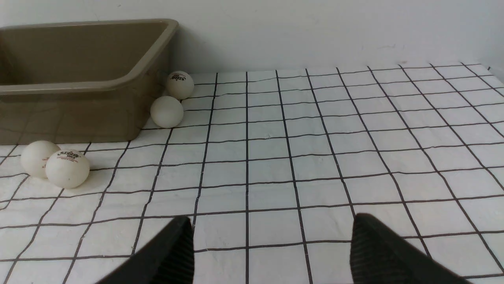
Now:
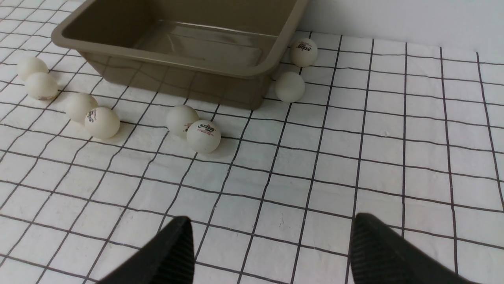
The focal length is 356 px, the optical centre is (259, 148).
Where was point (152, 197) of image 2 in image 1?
[1, 245]
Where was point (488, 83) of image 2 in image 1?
[350, 86]
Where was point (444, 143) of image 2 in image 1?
[323, 133]
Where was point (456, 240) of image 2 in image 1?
[352, 205]
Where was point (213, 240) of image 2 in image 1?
[81, 273]
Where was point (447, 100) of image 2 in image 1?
[319, 102]
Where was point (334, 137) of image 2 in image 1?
[219, 148]
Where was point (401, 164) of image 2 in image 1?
[287, 156]
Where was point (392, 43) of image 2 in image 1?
[264, 72]
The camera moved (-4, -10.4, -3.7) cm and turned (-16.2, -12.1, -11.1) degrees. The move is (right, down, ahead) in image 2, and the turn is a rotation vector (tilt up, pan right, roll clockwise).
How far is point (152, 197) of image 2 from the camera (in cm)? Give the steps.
In image 1: (1, 245)
Lens distortion: small
Without the rotation = (1, 245) rotated by (16.2, 12.1, 11.1) degrees = (102, 100)
Parallax in y = 100 - 197 = -97 px
Pixels from centre = 100 - 148 = -48 px
Depth = (focal length * move down - pixels from centre * move ahead) / parallax = (356 * (-10.4) - (-48) * (-3.7)) / (-97) = (-3702.4 - 177.6) / (-97) = -3880 / (-97) = 40.0 cm
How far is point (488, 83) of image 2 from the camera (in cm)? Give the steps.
In image 1: (350, 86)
Lens distortion: small
Without the rotation = (350, 86) rotated by (16.2, 12.1, 11.1) degrees = (473, -6)
Parallax in y = -6 - 83 = -89 px
Pixels from centre = -6 - 148 = -154 px
Depth = (focal length * move down - pixels from centre * move ahead) / parallax = (356 * (-10.4) - (-154) * (-3.7)) / (-89) = (-3702.4 - 569.8) / (-89) = -4272.2 / (-89) = 48.0 cm
